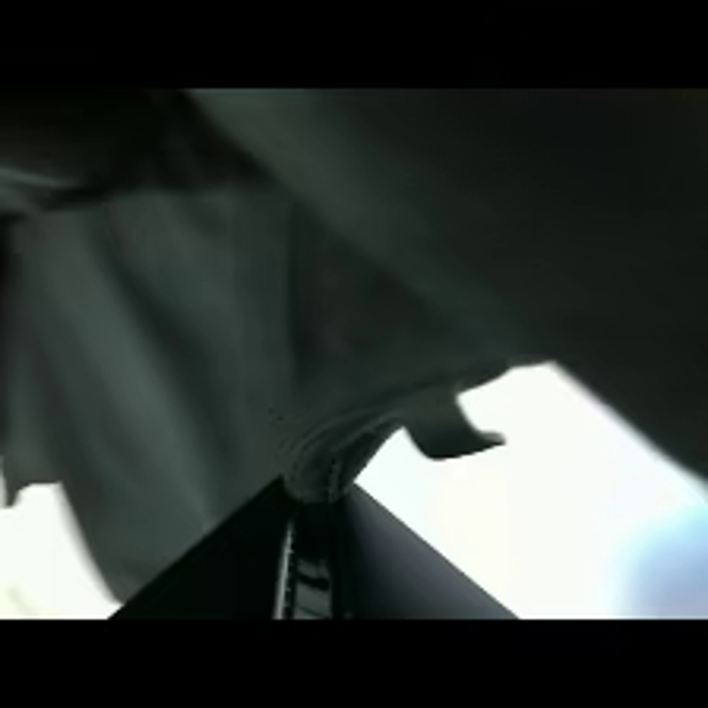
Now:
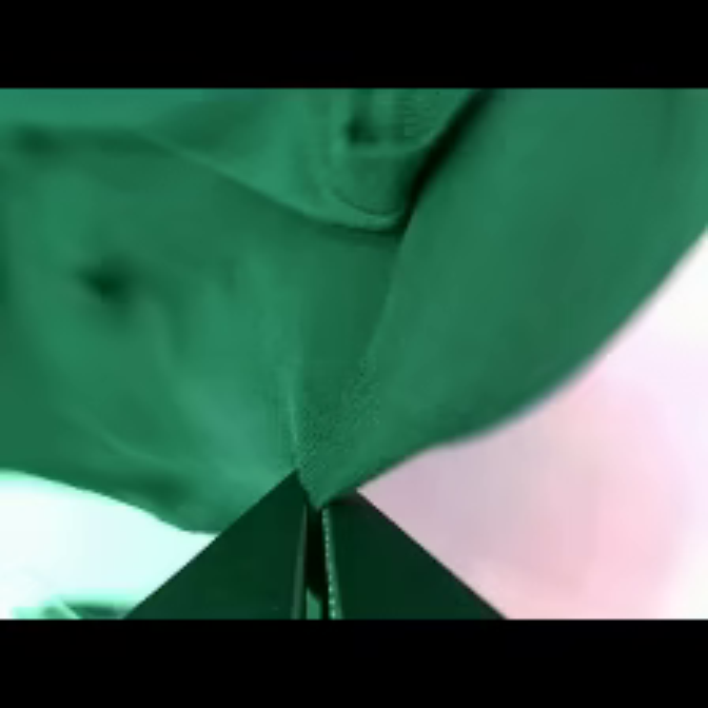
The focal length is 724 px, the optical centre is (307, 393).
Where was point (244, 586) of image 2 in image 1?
on the gripper
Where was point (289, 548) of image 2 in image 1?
on the gripper
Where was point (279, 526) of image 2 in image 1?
on the gripper
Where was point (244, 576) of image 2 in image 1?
on the gripper
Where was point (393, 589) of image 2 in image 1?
on the gripper
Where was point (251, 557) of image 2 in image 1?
on the gripper
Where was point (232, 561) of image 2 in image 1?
on the gripper
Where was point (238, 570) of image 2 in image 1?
on the gripper
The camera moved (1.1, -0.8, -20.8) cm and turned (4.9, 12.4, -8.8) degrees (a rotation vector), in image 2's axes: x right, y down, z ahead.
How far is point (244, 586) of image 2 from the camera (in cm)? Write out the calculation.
Same point in image 1: it moves with the camera, so can't triangulate
Depth ≈ 10.8 cm
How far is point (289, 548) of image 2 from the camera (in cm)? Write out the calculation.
Same point in image 1: it moves with the camera, so can't triangulate
Depth ≈ 12.2 cm
